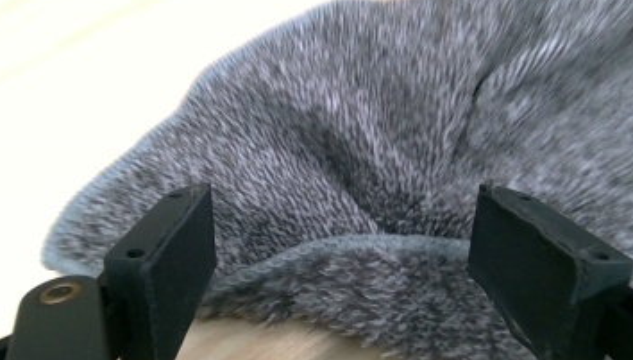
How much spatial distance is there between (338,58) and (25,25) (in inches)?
4.95

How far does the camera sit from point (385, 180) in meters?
0.109

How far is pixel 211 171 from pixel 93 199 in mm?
32

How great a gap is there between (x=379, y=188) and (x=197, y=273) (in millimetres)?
53

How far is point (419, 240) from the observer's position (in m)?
0.101

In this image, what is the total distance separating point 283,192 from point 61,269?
59 millimetres

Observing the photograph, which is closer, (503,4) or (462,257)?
(462,257)

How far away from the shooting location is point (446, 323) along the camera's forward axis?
0.093 metres

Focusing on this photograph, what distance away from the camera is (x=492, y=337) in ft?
0.302

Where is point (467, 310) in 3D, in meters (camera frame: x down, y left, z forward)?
(0.032, -0.037, 0.094)

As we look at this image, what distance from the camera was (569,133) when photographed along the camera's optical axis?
12.0 centimetres

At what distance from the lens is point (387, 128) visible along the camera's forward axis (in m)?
0.124

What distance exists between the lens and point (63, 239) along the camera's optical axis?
98 mm

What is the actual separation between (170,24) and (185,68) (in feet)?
0.080

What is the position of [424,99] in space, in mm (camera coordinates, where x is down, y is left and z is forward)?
(-28, -37, 135)

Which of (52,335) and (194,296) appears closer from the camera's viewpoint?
(52,335)

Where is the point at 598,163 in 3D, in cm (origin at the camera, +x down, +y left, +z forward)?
(-0.5, -8.2, 11.4)

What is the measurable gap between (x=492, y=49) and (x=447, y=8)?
2.9cm

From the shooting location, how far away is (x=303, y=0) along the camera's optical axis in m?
0.168

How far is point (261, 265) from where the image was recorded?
0.318 feet

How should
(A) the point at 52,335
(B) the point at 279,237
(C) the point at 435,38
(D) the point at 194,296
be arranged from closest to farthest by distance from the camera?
(A) the point at 52,335 < (D) the point at 194,296 < (B) the point at 279,237 < (C) the point at 435,38

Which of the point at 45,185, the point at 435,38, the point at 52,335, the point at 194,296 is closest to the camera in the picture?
the point at 52,335

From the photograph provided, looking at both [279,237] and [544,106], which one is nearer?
[279,237]
